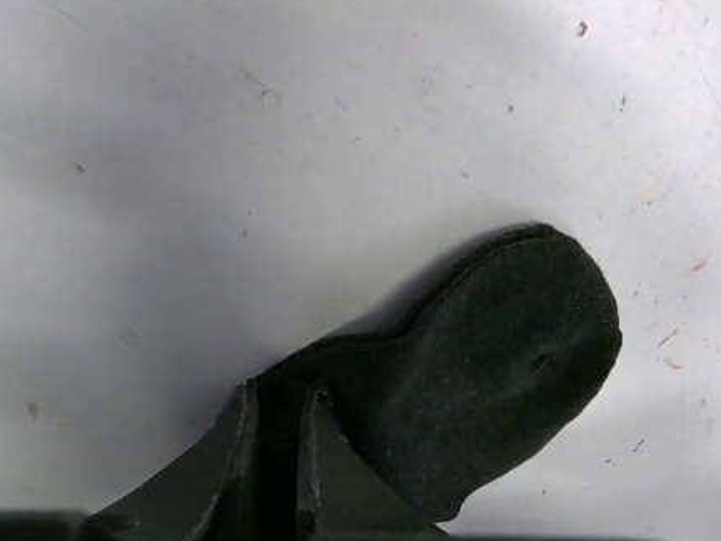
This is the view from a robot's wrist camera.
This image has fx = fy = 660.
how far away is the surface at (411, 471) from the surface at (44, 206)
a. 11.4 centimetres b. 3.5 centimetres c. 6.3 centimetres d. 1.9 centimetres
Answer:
a. 11.4 centimetres
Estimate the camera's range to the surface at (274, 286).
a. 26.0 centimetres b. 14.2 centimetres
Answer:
b. 14.2 centimetres
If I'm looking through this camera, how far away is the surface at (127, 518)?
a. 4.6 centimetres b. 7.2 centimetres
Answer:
b. 7.2 centimetres
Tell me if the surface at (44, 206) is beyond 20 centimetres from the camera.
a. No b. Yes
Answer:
a. No
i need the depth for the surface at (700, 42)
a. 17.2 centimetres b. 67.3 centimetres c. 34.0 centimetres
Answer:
a. 17.2 centimetres
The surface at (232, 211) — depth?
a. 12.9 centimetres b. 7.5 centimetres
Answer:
a. 12.9 centimetres
